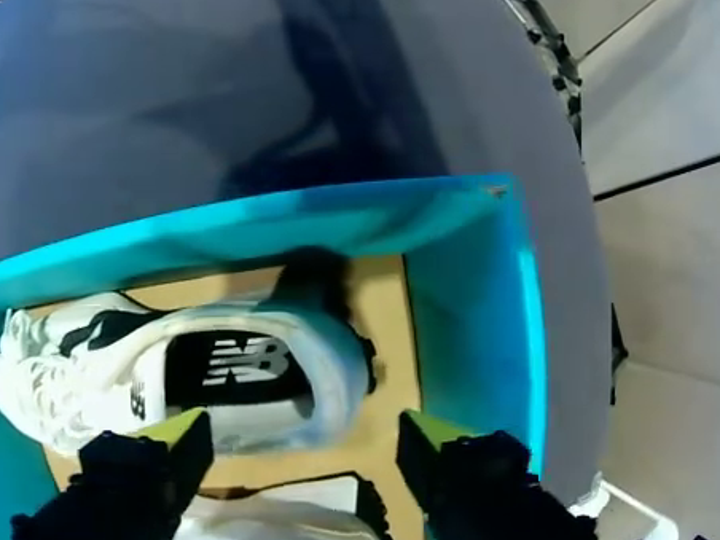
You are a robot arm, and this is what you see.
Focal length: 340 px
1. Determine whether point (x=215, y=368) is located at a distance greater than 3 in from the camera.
Yes
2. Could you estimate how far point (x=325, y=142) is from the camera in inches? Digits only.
9.9
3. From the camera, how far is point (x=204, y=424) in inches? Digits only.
3.5
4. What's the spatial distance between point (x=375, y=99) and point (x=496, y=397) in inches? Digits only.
9.5
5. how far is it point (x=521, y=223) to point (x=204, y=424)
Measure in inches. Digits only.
5.0
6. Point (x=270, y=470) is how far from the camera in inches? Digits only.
8.7
